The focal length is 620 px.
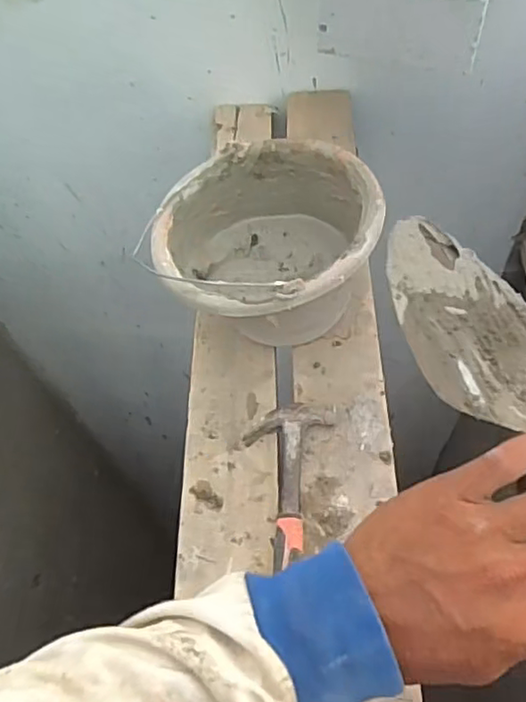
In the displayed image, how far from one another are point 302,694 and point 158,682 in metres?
0.063

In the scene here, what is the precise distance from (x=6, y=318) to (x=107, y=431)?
2.201ft

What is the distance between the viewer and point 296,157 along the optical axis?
73.2 cm

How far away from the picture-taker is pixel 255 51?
0.970 meters

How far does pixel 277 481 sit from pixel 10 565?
1344 mm

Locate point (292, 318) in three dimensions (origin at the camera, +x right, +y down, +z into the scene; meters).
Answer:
(0.038, -0.041, 0.777)

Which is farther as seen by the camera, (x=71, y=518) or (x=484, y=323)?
(x=71, y=518)

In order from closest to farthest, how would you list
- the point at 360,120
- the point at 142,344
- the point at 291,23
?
1. the point at 291,23
2. the point at 360,120
3. the point at 142,344

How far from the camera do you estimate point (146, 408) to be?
2.057 m

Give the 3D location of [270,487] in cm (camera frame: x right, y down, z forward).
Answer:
(0.9, 15.0, 68.2)

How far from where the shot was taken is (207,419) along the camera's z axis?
2.411 ft

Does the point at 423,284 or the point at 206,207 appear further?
the point at 206,207

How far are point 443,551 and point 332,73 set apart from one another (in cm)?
90.1

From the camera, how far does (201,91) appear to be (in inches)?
41.24

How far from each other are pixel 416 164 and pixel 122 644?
1.035m

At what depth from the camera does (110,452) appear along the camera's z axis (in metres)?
2.318

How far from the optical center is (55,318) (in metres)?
1.679

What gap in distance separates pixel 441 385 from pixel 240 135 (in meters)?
0.810

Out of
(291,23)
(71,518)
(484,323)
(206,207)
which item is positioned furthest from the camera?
(71,518)

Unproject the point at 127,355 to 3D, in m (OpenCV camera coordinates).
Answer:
(-0.391, 0.012, 1.818)

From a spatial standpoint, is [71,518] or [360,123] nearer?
[360,123]

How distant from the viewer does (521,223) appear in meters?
1.255

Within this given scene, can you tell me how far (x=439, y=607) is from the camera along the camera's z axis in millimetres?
268
